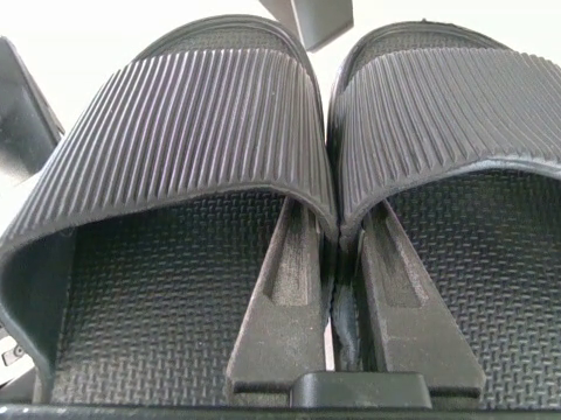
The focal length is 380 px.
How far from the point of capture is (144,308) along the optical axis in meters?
0.110

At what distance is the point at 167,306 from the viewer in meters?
0.109

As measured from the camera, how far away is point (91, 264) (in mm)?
116

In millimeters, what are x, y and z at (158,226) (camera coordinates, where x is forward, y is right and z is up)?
(121, -37, -5)

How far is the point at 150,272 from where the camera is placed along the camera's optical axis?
11.5cm

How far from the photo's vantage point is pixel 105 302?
0.364 feet

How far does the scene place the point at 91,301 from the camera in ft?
0.365

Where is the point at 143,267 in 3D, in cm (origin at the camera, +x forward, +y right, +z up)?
(11.5, -4.0, -1.7)

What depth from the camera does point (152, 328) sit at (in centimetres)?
10.7

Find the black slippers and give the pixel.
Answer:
(449, 152)

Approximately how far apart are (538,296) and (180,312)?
0.323ft

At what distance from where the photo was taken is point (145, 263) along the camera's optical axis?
11.6 centimetres
